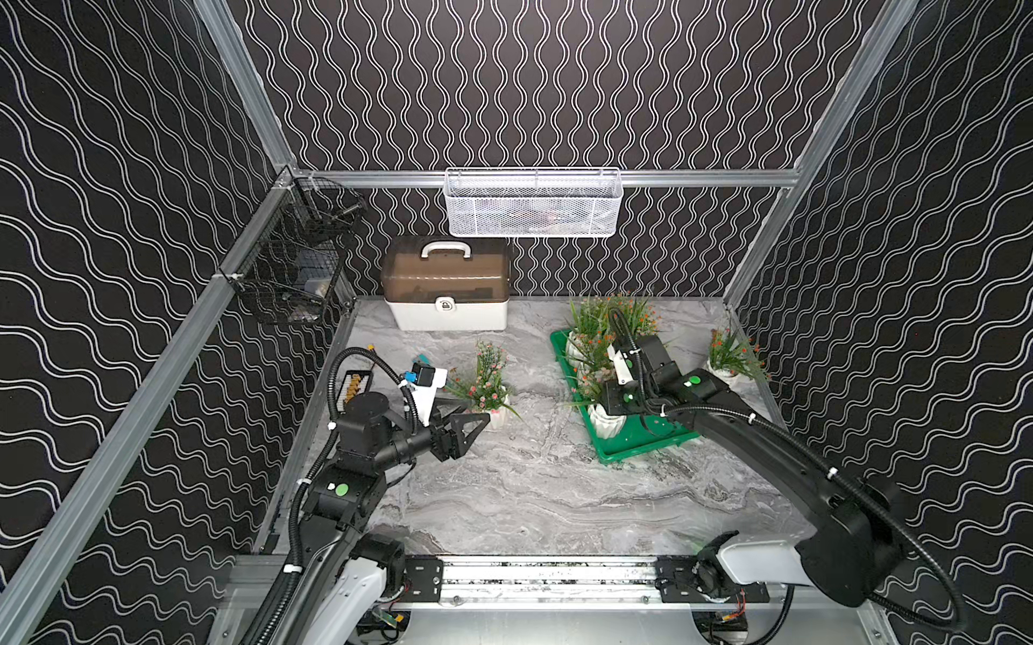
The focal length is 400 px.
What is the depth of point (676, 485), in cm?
87.6
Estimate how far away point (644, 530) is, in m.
0.821
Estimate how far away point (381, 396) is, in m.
0.560
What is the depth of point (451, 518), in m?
0.831
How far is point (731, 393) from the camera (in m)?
0.559
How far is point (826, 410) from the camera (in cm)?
87.0
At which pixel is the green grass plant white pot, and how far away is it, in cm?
(591, 324), 101.2 cm
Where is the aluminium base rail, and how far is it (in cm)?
(530, 575), 77.1 cm
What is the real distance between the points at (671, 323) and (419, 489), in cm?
81.3
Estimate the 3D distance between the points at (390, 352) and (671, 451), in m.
0.759
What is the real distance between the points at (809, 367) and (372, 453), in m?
0.947
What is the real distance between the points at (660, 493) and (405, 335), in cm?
76.6
